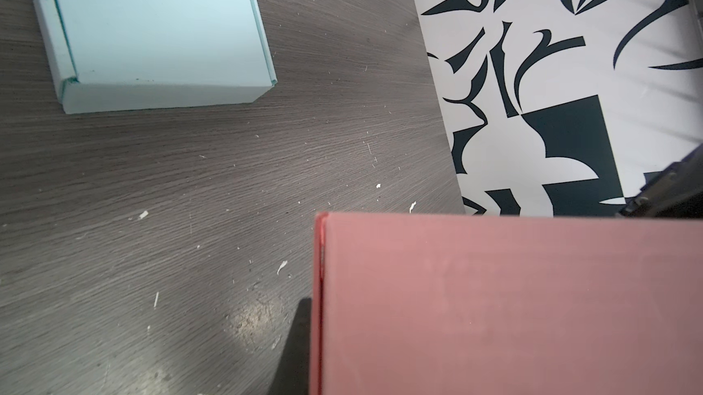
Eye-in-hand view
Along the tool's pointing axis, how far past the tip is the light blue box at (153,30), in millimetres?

144 millimetres.

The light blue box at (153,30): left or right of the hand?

Left, I think.

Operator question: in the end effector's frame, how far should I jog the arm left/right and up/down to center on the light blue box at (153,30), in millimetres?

It's 113 millimetres to the left and 78 millimetres up.

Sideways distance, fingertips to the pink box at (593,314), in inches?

Maybe 2.3 inches to the right.

